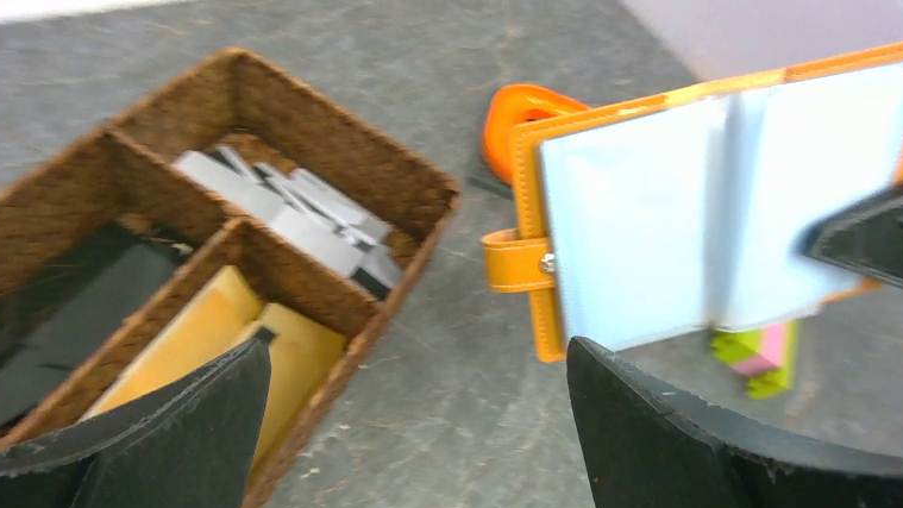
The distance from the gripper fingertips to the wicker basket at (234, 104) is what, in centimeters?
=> 31.0 centimetres
